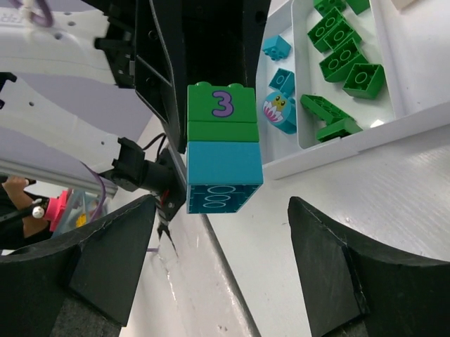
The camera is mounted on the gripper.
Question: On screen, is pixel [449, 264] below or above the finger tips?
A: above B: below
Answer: B

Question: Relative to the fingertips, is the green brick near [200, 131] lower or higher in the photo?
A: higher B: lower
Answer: A

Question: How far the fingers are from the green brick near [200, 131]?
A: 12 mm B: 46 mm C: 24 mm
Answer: B

